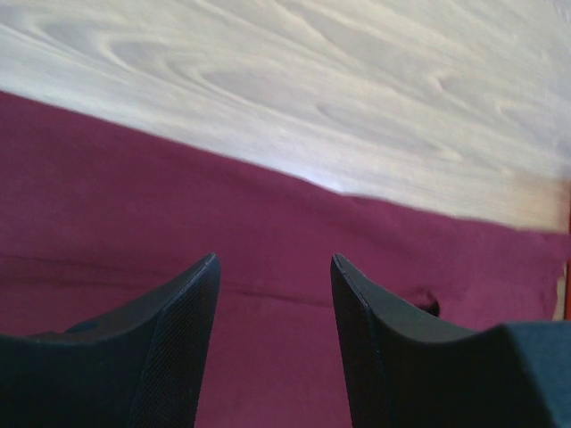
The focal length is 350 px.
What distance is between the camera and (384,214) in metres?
0.307

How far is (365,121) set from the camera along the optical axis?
30.9 cm

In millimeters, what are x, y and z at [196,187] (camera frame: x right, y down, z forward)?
(-60, -20, 231)

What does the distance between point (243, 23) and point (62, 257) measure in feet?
0.655

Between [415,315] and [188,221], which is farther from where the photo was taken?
[188,221]

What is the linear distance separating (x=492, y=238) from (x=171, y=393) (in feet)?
1.271

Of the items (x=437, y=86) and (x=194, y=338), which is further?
(x=437, y=86)

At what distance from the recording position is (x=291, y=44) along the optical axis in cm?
27.4

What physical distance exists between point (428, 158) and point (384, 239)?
0.339 ft

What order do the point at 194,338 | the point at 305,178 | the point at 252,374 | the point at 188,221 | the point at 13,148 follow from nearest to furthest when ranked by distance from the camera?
the point at 194,338 → the point at 13,148 → the point at 188,221 → the point at 252,374 → the point at 305,178

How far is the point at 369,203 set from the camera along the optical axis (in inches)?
11.77

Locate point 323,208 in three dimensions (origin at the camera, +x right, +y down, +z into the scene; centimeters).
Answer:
(2.8, -0.8, 27.7)

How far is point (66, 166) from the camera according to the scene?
0.645 ft

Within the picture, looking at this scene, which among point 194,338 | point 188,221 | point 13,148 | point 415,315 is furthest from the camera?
point 188,221

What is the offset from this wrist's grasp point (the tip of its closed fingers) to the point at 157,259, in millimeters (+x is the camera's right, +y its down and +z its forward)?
(-77, 7, 72)

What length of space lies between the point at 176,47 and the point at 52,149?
0.103 metres

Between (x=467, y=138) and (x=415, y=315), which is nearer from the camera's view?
(x=415, y=315)

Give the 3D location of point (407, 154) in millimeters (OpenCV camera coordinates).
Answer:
(114, -61, 333)

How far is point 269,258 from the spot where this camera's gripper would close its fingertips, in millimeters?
109

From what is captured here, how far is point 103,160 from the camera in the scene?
20.6cm

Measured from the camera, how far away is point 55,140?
0.633 feet

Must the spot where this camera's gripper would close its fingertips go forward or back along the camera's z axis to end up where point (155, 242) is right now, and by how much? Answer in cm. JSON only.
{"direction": "forward", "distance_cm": 7.2}

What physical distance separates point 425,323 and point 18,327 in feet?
0.695

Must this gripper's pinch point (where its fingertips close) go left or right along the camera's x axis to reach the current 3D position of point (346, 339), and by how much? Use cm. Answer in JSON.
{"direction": "right", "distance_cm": 2.5}

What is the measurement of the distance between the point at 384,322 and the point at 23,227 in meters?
0.200

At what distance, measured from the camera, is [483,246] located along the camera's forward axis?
37.6cm

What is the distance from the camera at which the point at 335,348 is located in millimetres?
289
